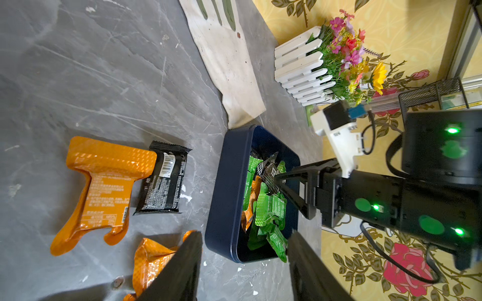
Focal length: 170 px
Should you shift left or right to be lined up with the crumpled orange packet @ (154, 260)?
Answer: Left
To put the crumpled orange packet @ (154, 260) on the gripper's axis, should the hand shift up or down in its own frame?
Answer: Down
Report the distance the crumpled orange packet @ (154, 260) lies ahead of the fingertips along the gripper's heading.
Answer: 1.7 inches
